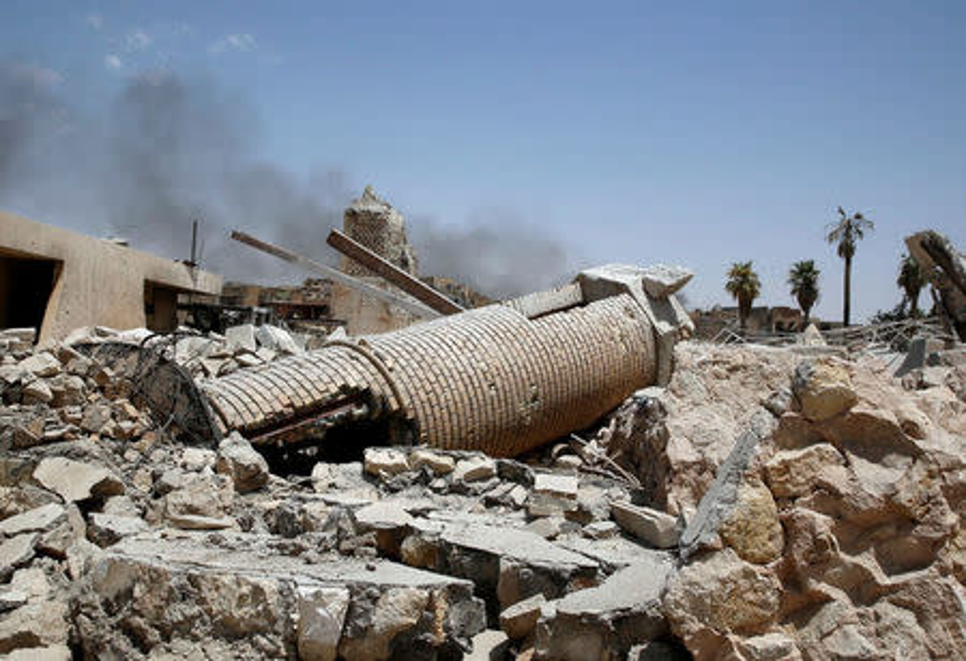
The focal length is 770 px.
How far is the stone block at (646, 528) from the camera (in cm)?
354.5
